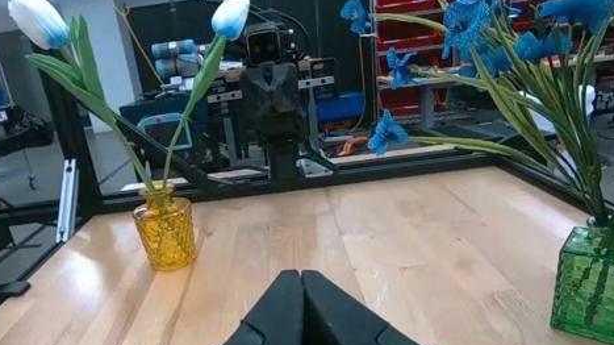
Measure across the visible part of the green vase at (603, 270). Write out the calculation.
Real size ≈ 8.4 cm
Opposite edges: (589, 337), (612, 231)
Size in the image = sqrt((612 - 589)^2 + (337 - 231)^2) = 108 px
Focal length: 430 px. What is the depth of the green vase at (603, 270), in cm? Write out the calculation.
Depth = focal length * real size / size in the image = 430 * 8.4 / 108 = 33.4 cm
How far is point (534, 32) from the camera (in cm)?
27.7
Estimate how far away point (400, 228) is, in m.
0.558
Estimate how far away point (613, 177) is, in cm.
29.6
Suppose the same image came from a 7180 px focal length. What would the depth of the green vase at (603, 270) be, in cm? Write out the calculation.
Depth = focal length * real size / size in the image = 7180 * 8.4 / 108 = 558.4 cm
